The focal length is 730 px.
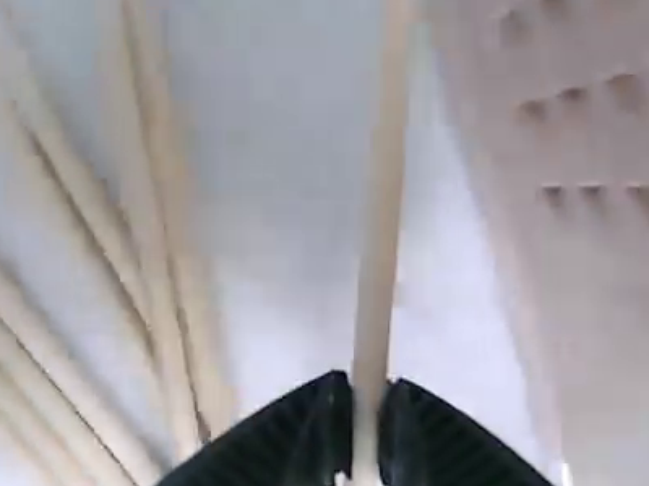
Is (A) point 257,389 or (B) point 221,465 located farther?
(A) point 257,389

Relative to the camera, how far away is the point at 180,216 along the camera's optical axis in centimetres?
15.8

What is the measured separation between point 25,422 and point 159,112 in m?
0.076

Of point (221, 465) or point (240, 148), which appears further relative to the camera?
point (240, 148)

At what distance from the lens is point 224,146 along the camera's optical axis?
0.154 m

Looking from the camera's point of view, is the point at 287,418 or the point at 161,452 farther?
the point at 161,452

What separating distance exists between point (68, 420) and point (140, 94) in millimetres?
75

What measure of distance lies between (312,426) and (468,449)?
26mm

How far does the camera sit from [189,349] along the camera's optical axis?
0.167 meters

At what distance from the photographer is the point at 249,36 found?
0.479 feet

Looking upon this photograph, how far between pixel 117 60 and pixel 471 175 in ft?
0.255

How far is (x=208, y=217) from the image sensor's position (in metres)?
0.159

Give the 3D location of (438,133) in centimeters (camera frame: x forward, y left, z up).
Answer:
(16.4, -2.6, 2.5)

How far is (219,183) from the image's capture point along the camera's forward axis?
0.514ft

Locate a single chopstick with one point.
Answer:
[382, 201]

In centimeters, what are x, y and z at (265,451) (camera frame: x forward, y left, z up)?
(11.1, 0.9, -3.2)

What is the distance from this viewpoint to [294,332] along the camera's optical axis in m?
0.168

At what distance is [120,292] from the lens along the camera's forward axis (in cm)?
16.2
